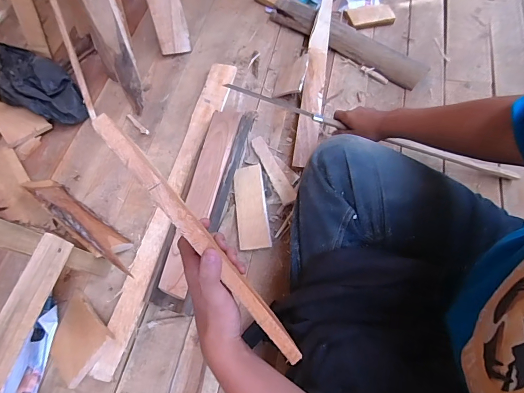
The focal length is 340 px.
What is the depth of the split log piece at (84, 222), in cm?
64.6
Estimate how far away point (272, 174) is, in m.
0.722
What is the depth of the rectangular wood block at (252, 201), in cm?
69.3
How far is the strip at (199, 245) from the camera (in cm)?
31.4
